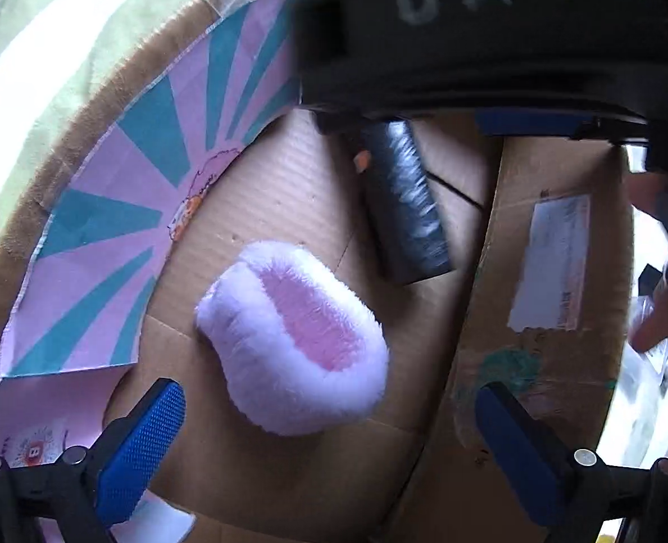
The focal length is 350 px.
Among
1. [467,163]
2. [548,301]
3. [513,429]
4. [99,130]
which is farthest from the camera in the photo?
[467,163]

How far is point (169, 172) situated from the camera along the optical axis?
105mm

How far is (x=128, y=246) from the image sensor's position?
0.10 m

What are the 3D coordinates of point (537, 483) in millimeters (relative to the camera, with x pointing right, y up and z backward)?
(51, -52, -63)

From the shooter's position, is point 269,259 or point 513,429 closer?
point 513,429

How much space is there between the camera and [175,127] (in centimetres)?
9.3

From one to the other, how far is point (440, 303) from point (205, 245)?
0.405 feet

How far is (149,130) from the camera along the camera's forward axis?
0.08 metres

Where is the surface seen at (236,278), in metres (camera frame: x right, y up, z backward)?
(-0.038, -0.003, -0.131)

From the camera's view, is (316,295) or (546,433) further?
(316,295)

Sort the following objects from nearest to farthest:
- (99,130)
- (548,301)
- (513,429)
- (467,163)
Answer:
(99,130), (513,429), (548,301), (467,163)

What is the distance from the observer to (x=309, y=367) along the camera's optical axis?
4.71 inches

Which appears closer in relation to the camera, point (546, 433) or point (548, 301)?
point (546, 433)

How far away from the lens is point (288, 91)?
0.483ft

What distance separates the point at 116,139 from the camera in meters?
0.07

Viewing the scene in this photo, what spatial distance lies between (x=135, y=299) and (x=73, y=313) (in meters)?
0.04

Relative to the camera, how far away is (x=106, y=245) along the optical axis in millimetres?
86

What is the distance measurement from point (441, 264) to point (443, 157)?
0.07 meters

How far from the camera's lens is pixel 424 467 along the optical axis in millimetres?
144

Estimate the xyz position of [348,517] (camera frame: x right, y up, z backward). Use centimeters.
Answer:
(0.8, -12.6, -14.5)

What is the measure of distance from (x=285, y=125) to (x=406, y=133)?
0.06 meters

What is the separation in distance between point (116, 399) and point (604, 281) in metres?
0.21

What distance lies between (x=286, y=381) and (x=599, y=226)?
0.466 feet
